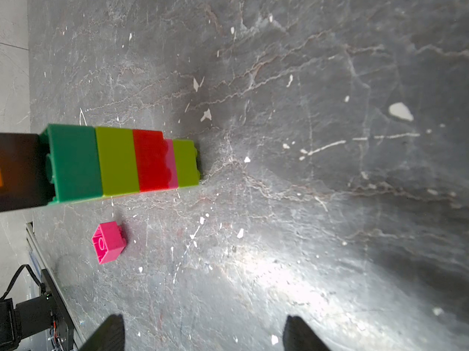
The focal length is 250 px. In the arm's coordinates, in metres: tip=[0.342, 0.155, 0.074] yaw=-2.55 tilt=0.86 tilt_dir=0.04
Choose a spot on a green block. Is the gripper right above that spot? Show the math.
Green block: pixel (114, 140)
Where the gripper would land: (292, 276)
Error right in the picture ≈ -0.060 m
Error up in the picture ≈ 0.069 m
Picture right, in the arm's axes = (cos(yaw), sin(yaw)) = (cos(-2.55), sin(-2.55)) = (-0.830, -0.558)
Picture up, in the arm's axes = (-sin(yaw), cos(yaw)) = (0.558, -0.830)
Move = error right · picture right + error up · picture up = -0.060 · (-0.830, -0.558) + 0.069 · (0.558, -0.830) = (0.088, -0.024) m
New position = tip + move = (0.342, 0.155) + (0.088, -0.024) = (0.430, 0.131) m
Length of the move = √(0.088² + (-0.024)²) = 0.091 m
Lined up (within 0.02 m)? 0.091 ≥ 0.02, so no
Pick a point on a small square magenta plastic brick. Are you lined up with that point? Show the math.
Small square magenta plastic brick: pixel (109, 242)
Where the gripper would land: (292, 276)
Error right in the picture ≈ -0.196 m
Error up in the picture ≈ -0.018 m (as if seen from straight overhead; perspective puts the point's pixel above the landing spot)
Picture right, in the arm's axes = (cos(yaw), sin(yaw)) = (cos(-2.55), sin(-2.55)) = (-0.830, -0.558)
Picture up, in the arm's axes = (-sin(yaw), cos(yaw)) = (0.558, -0.830)
Move = error right · picture right + error up · picture up = -0.196 · (-0.830, -0.558) + (-0.018) · (0.558, -0.830) = (0.153, 0.124) m
New position = tip + move = (0.342, 0.155) + (0.153, 0.124) = (0.495, 0.279) m
Length of the move = √(0.153² + 0.124²) = 0.197 m
Lined up (within 0.02 m)? 0.197 ≥ 0.02, so no
